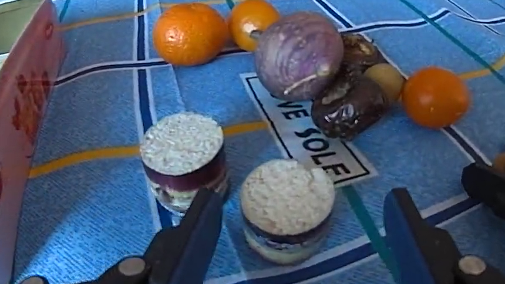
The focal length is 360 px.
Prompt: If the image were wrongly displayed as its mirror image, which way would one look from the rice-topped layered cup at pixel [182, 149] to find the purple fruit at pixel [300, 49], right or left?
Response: left

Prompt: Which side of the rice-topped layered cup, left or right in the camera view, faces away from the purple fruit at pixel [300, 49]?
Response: left

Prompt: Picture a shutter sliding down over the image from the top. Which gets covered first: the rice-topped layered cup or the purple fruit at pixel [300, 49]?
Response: the purple fruit

